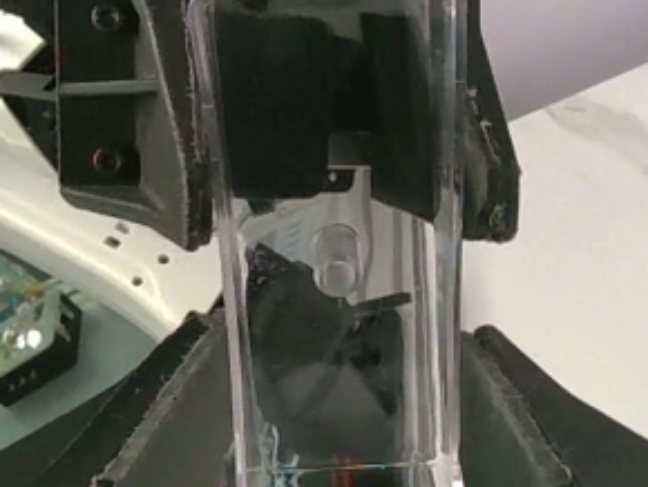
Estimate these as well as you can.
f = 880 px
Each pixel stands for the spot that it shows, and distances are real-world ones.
distance from the spot at pixel x=595, y=327 to the spot at pixel x=445, y=108:
16.9 inches.
range to the spot at pixel x=74, y=70:
7.1 inches.
depth reading for the spot at pixel x=519, y=86:
29.0 inches.
nearest pick (the spot at pixel x=564, y=266, the spot at pixel x=445, y=108):
The spot at pixel x=445, y=108.
the spot at pixel x=595, y=327 camera depth:
20.6 inches.
the spot at pixel x=405, y=204 distance from viewpoint:
5.3 inches.
depth reading for the spot at pixel x=642, y=311:
20.2 inches.
